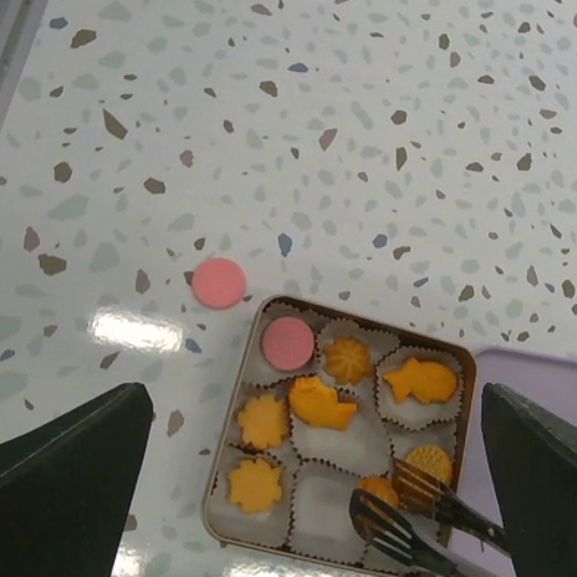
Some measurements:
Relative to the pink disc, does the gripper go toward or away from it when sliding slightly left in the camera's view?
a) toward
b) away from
a) toward
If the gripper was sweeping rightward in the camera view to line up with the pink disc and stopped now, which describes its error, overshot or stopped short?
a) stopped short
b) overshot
b) overshot
